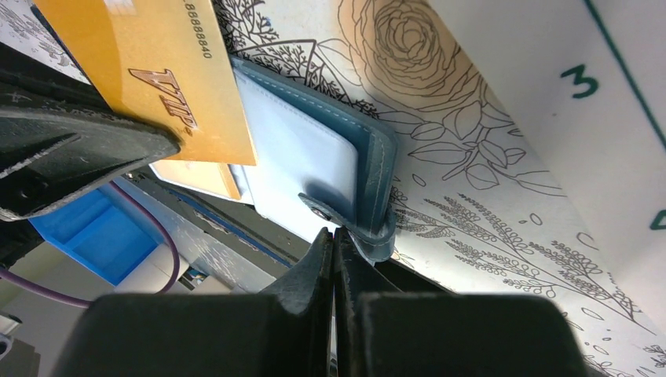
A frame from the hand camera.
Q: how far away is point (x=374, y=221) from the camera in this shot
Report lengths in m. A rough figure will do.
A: 0.13 metres
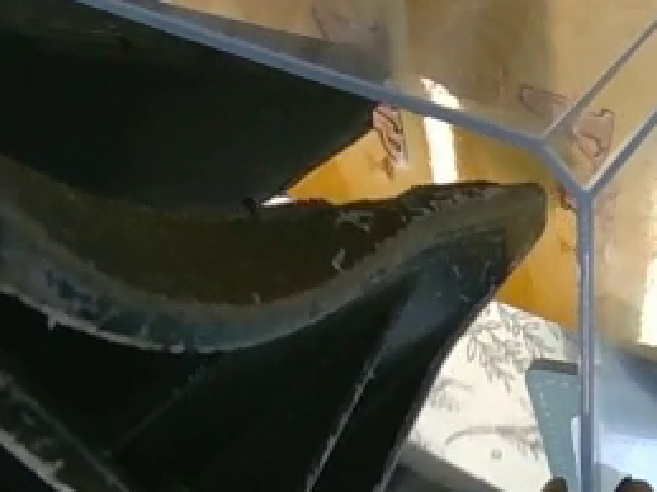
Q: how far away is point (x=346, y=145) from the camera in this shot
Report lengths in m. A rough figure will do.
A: 0.20 metres
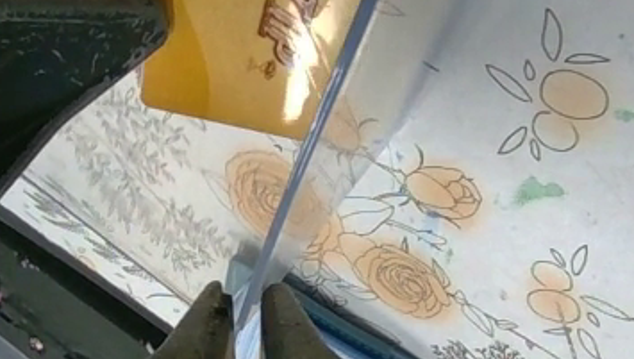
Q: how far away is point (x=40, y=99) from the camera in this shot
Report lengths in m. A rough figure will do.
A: 0.14 metres
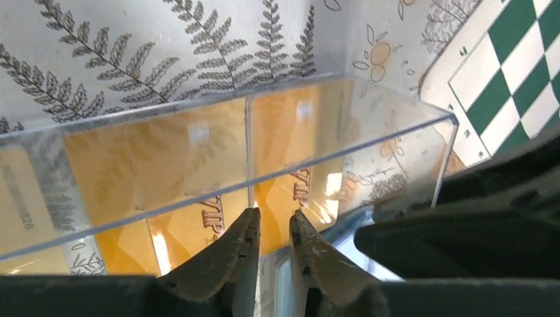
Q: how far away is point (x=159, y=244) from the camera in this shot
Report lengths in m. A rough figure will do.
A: 0.16 metres
